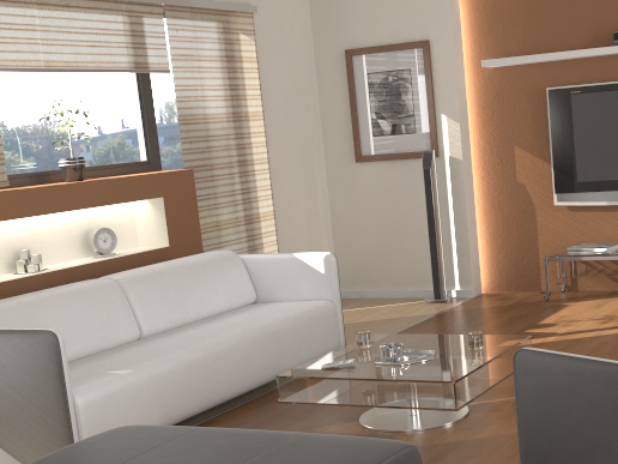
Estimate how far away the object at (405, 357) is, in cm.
495.5
